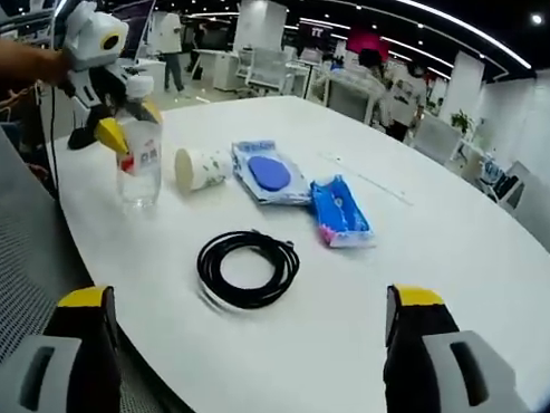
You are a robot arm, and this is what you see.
Which is nearer to the camera, would you say: the surface at 350,0 or the blue-and-white pack near 269,173? Tell me briefly.
Answer:
The blue-and-white pack near 269,173 is nearer.
Is the surface at 234,261 or the surface at 219,207 the nearer one? Tell me briefly.
Answer:
Closer: the surface at 234,261
What's the spatial distance between the blue-and-white pack near 269,173 and the surface at 234,261? Tell me briefly.
Answer:
Around 8 inches.
Could you estimate how far the blue packet near 339,214 is from the camera? Tell me briefly.
Answer:
I'd estimate 15 inches.
